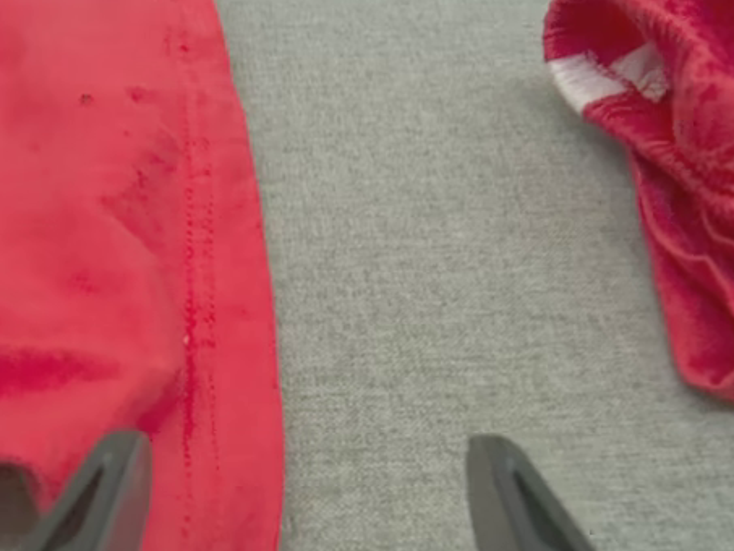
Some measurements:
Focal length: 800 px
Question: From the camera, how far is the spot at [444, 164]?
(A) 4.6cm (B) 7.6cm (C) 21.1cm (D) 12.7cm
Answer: (C)

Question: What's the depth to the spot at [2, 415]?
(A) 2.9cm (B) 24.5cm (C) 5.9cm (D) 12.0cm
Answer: (D)

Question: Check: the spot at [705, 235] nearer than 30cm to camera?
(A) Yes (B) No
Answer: (A)

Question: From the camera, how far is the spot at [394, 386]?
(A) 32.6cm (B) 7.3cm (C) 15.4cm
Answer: (C)

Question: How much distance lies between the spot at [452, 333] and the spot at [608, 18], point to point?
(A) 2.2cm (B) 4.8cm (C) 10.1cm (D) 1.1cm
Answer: (C)

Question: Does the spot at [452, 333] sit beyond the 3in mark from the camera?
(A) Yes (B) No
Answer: (A)

